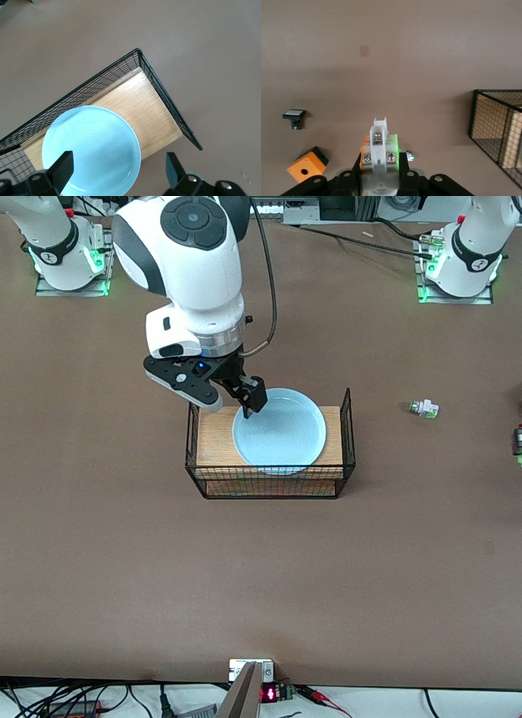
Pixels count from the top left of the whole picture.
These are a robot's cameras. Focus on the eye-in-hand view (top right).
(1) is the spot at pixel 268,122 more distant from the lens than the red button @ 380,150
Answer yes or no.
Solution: yes
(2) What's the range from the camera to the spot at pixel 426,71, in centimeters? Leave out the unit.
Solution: 47.0
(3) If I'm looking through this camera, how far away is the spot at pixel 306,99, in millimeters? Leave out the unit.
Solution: 487
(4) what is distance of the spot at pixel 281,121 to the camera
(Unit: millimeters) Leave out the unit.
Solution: 505
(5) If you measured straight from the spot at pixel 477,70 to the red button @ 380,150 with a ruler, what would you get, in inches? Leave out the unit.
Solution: 17.8
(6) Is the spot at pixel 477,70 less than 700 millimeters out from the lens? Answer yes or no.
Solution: yes
